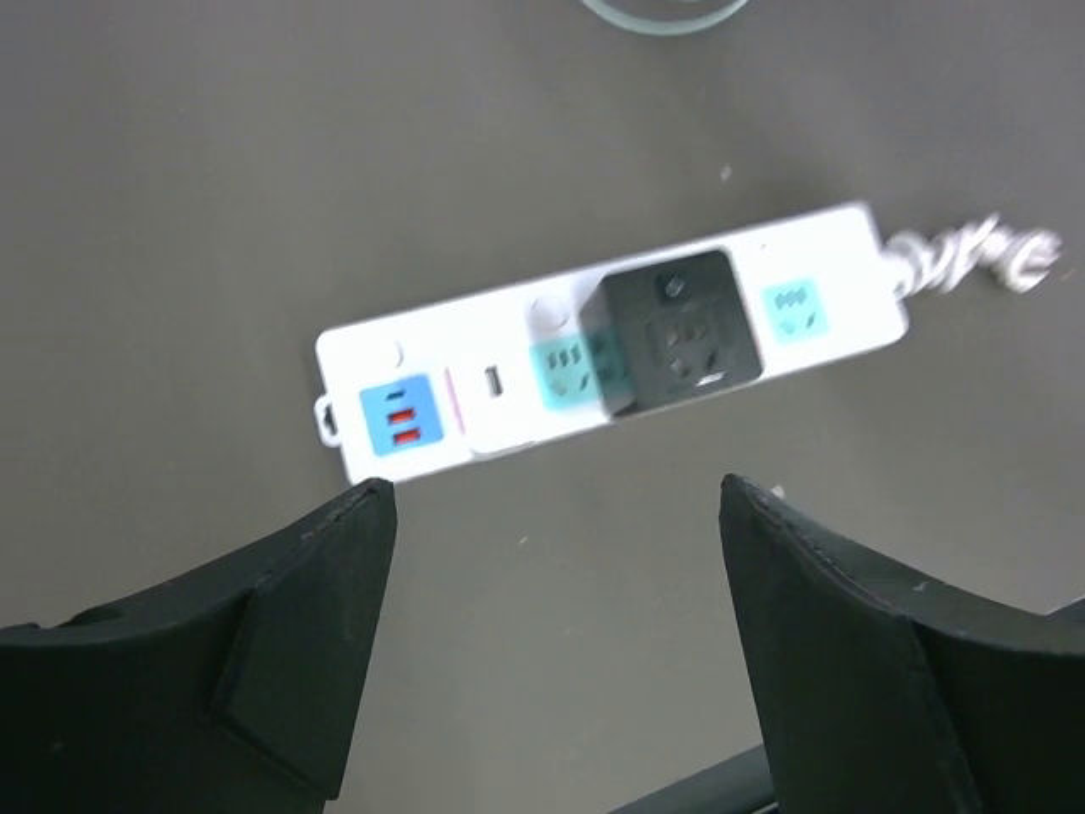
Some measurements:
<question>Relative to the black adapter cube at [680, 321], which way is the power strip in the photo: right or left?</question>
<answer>left</answer>
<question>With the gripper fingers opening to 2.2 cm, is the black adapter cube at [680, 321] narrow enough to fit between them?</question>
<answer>no</answer>
